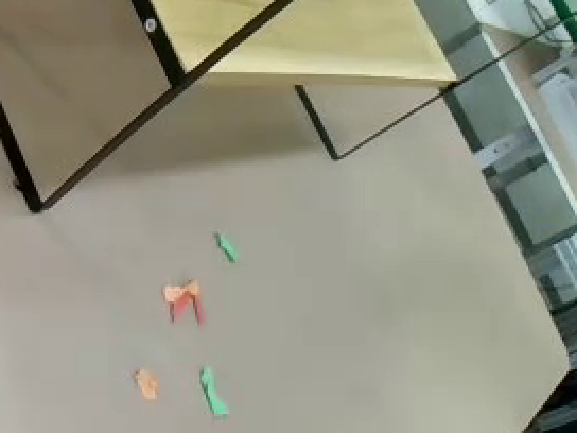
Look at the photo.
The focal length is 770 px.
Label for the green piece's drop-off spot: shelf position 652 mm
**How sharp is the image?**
The image is somewhat soft and low in resolution, so fine details are blurry.

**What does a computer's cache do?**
It keeps frequently used data close at hand so it can be accessed more quickly.

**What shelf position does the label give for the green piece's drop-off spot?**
652 mm

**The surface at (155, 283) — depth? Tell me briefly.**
Around 543 millimetres.

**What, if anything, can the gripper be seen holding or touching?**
Nothing that can be seen

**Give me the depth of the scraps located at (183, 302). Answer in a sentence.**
It's about 554 millimetres away.

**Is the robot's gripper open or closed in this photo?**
No gripper fingers can be made out in the photo, so it isn't possible to tell.

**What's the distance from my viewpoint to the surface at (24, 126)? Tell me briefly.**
Roughly 517 millimetres from the viewpoint.

